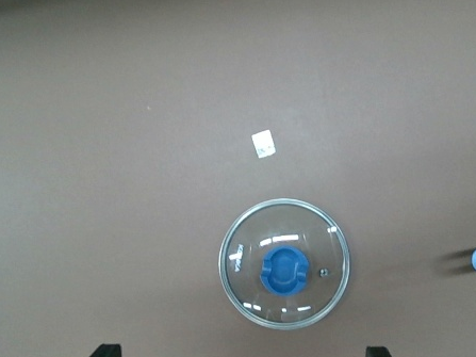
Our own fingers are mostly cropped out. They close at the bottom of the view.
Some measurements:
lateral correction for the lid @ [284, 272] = right
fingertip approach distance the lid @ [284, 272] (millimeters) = 353
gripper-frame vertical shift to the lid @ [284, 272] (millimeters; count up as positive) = -62
